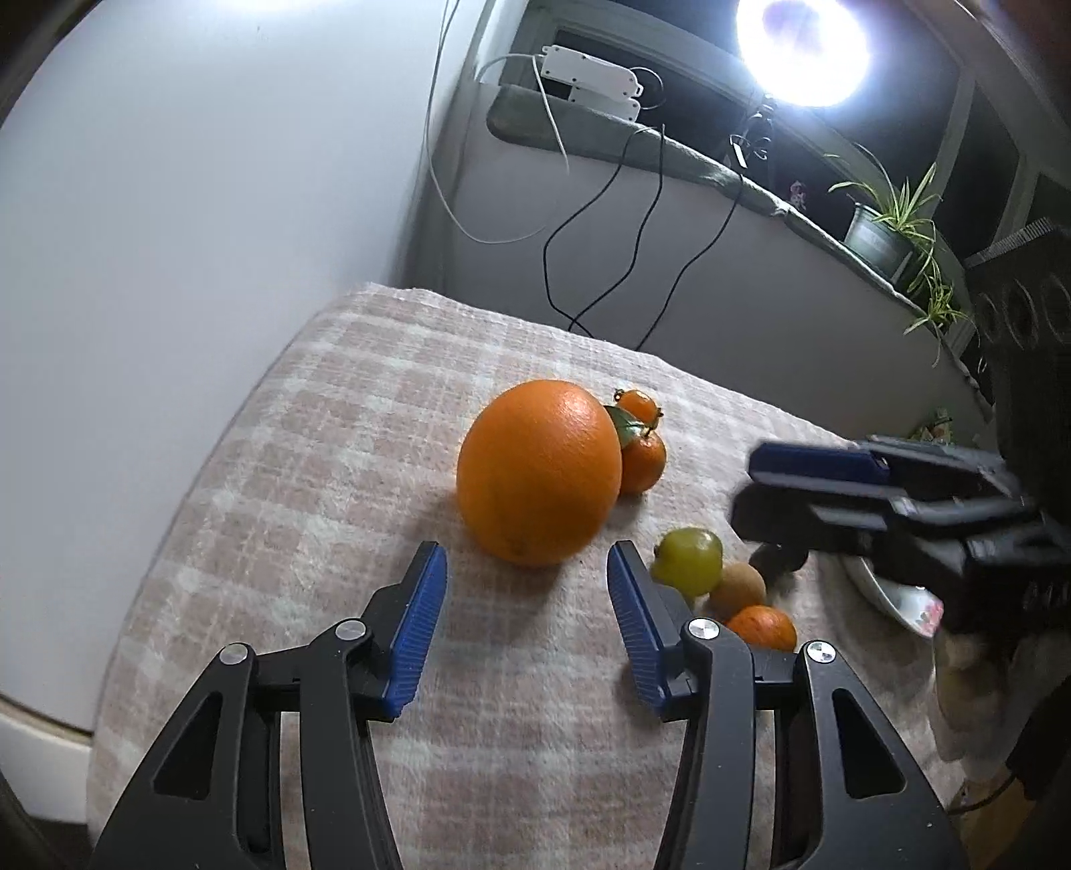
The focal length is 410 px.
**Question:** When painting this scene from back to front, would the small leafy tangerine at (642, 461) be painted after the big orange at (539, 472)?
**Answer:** no

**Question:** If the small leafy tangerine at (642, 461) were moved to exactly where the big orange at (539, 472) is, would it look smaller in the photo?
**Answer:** no

